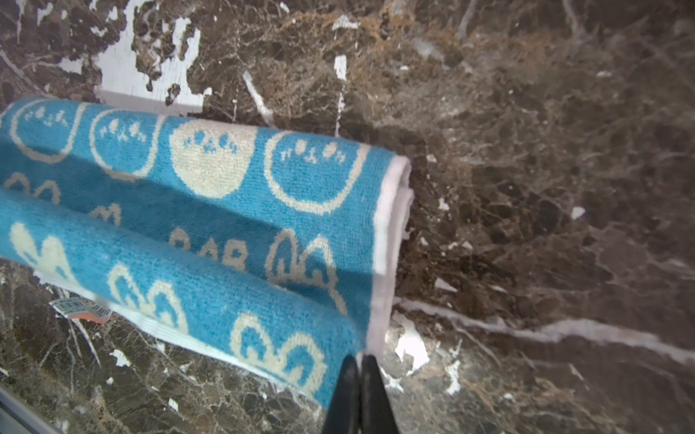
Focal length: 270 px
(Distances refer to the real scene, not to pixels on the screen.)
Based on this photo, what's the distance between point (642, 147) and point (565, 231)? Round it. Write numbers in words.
Four centimetres.
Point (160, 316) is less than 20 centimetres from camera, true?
Yes.
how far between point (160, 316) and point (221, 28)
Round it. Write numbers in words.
Fifteen centimetres.
